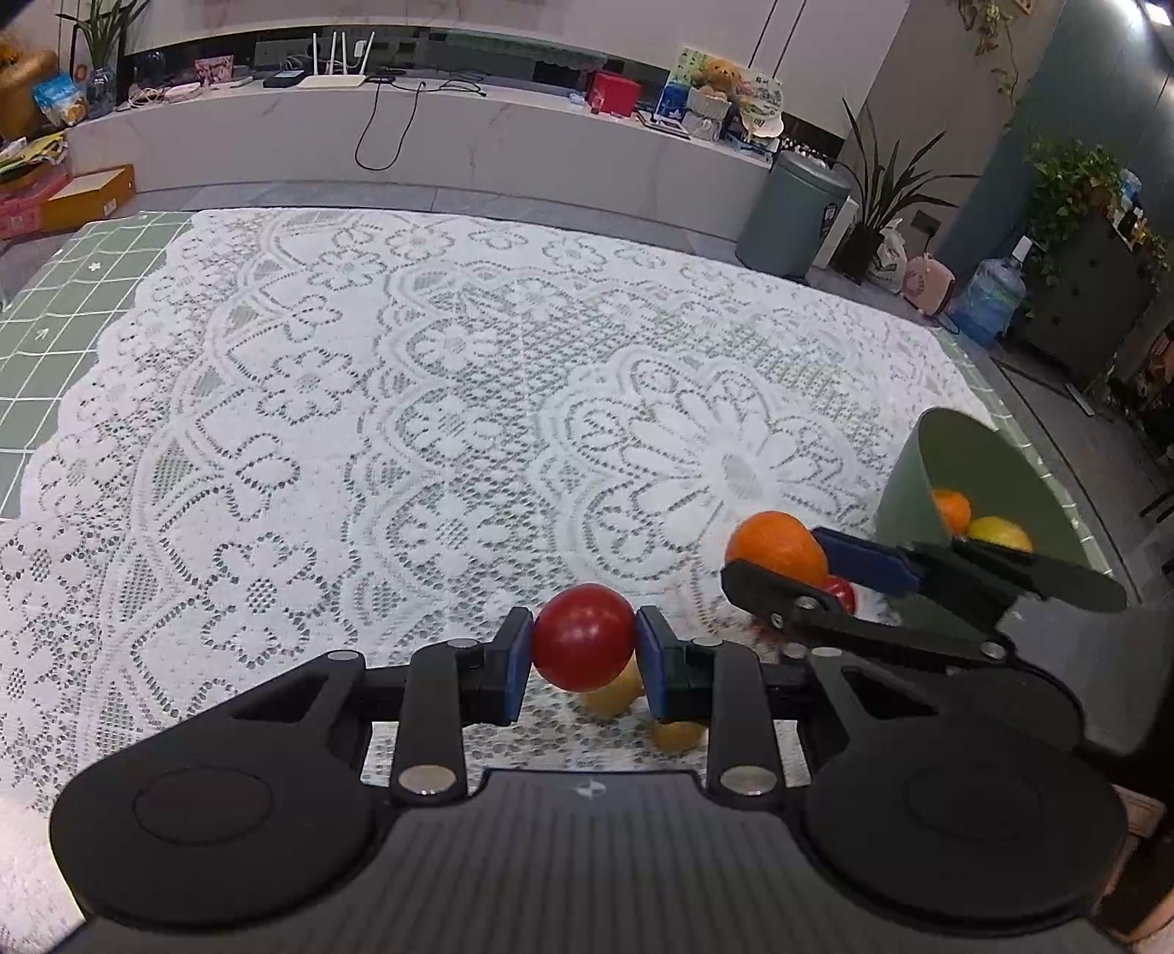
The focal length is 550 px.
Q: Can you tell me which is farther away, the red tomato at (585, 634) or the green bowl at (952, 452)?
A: the green bowl
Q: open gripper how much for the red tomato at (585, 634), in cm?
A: 2.9 cm
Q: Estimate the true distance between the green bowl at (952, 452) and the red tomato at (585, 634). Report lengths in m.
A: 0.347 m
